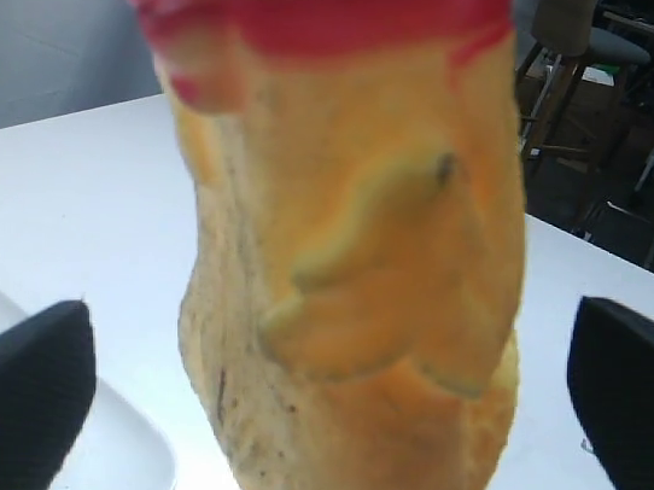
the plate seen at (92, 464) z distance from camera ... 0.335 meters
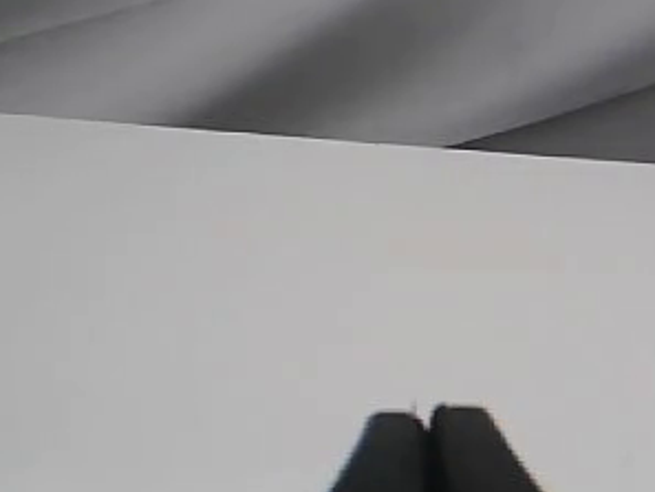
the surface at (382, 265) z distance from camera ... 0.512 meters
